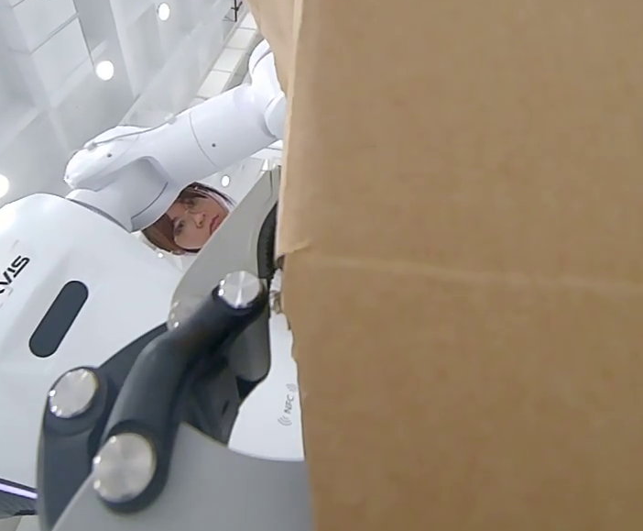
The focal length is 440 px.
Q: Using depth, how far is pixel (104, 66) from pixel (76, 519)?
A: approximately 599.5 cm
Q: Looking at this photo, what's the depth of pixel (375, 515)?
A: approximately 5.6 cm
Q: Find the depth of pixel (637, 153).
A: approximately 6.9 cm
Q: Say the depth of pixel (64, 6).
A: approximately 407.9 cm
Q: Between pixel (76, 519) and pixel (37, 182), which is nearer the lens?
A: pixel (76, 519)
